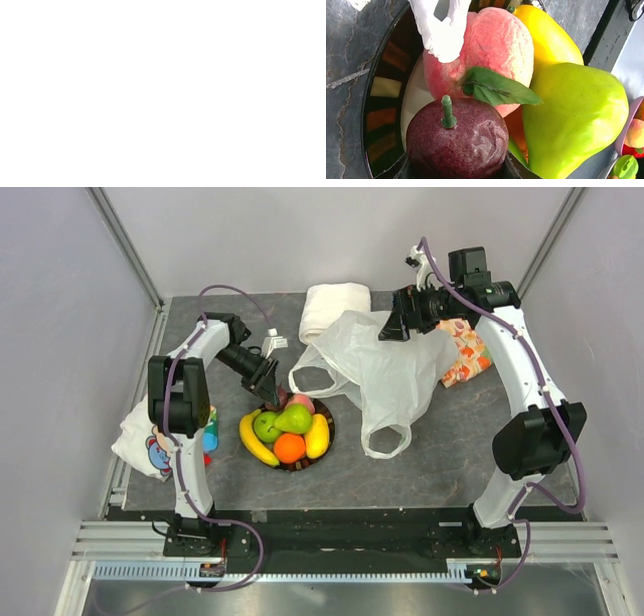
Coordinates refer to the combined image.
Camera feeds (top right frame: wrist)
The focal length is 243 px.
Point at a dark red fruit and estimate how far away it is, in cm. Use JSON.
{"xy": [465, 133], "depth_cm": 11.0}
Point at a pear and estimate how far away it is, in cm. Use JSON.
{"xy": [570, 125], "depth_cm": 14.2}
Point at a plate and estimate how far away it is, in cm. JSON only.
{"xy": [379, 112], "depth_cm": 14.7}
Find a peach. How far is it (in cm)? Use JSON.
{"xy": [499, 37], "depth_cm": 12.7}
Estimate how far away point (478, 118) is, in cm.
11.4
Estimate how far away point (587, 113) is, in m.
0.140
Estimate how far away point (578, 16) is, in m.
0.334
